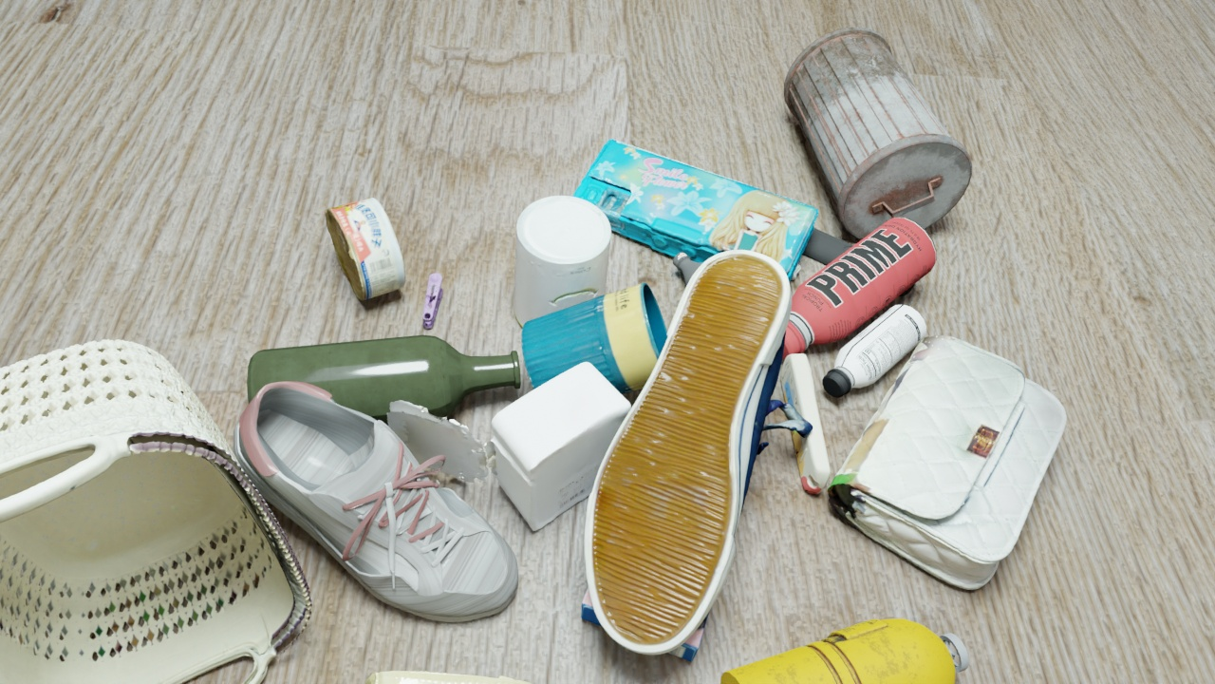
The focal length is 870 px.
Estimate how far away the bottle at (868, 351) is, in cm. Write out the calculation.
Edges: (825, 391), (920, 313)
Actual span ≈ 10.9 cm
Span in pixels = √((920 − 825)² + (391 − 313)²) = 123 px
Distance = focal length × actual span / span in pixels = 870 × 10.9 / 123 = 77.1 cm
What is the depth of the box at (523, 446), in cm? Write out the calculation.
Edges: (387, 414), (626, 412)
Actual span ≈ 17.9 cm
Span in pixels = √((626 − 387)² + (414 − 412)²) = 239 px
Distance = focal length × actual span / span in pixels = 870 × 17.9 / 239 = 65.2 cm
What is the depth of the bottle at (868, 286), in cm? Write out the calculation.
Edges: (783, 348), (928, 235)
Actual span ≈ 16.8 cm
Span in pixels = √((928 − 783)² + (348 − 235)²) = 184 px
Distance = focal length × actual span / span in pixels = 870 × 16.8 / 184 = 79.4 cm
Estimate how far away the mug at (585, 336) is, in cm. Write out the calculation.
Edges: (521, 336), (667, 336)
Actual span ≈ 12.1 cm
Span in pixels = 667 − 521 = 146 px
Distance = focal length × actual span / span in pixels = 870 × 12.1 / 146 = 72.1 cm
